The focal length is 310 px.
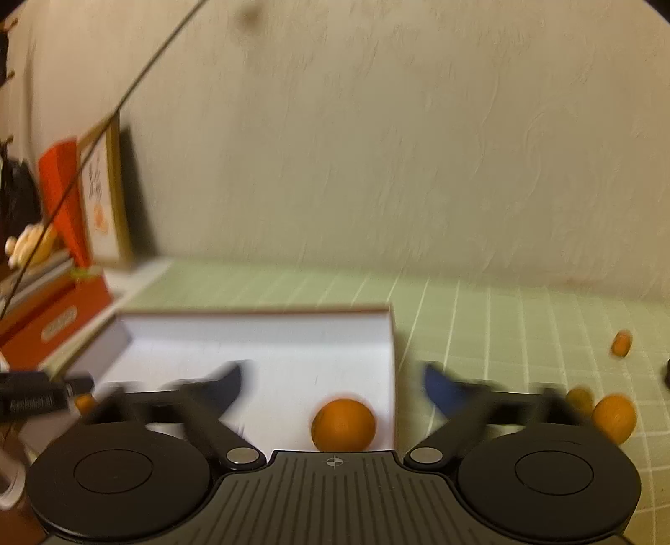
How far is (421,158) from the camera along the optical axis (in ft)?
1.117

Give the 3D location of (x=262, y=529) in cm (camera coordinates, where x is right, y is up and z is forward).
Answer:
(-1.1, -3.8, 3.8)

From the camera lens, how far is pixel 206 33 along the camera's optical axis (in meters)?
0.339

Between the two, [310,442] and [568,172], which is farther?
[568,172]

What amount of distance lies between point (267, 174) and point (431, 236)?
0.817 ft

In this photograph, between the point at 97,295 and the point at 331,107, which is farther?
the point at 97,295

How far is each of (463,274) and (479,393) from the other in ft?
1.099

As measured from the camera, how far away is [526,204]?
31.1 cm

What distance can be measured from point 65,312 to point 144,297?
0.477 feet

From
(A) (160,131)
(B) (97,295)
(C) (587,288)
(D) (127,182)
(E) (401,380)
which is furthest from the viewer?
(D) (127,182)

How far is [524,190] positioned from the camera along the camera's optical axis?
30.5 cm

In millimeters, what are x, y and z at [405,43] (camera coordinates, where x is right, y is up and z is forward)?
(82, 283, 273)

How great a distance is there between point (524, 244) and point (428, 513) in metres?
0.378

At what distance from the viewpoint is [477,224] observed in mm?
351

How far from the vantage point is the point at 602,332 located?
0.786 ft

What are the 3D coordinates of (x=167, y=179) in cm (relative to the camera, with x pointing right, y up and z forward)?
(-32.0, 21.0, 51.4)

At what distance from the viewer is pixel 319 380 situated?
0.257m

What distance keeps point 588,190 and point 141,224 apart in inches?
32.17

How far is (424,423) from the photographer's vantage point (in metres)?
0.207

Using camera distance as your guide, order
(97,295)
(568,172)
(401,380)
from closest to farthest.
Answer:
(401,380) → (568,172) → (97,295)

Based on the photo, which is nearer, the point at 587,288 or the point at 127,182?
the point at 587,288

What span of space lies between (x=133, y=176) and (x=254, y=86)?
37.5 centimetres

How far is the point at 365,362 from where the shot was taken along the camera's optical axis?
0.879ft
